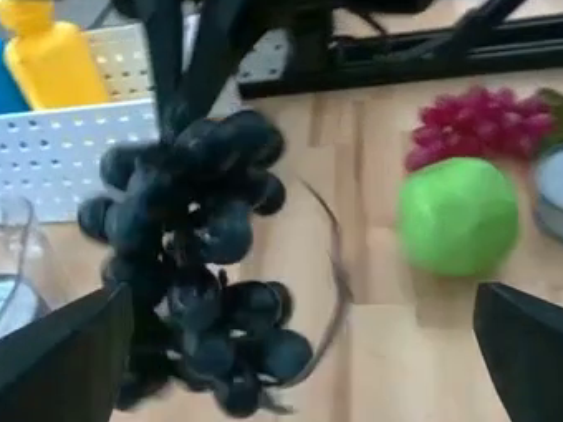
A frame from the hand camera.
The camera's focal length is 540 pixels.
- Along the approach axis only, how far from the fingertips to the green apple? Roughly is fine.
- Close to 9 inches.
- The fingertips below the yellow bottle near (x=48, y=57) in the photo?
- Yes.
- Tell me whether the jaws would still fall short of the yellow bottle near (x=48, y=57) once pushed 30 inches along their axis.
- no
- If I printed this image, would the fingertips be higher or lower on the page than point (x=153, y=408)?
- The fingertips are higher in the image.
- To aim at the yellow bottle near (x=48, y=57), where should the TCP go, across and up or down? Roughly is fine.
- 8 inches to the left and 1 inch up, roughly.
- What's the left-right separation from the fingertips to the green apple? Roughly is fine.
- I'd say 4 inches to the right.
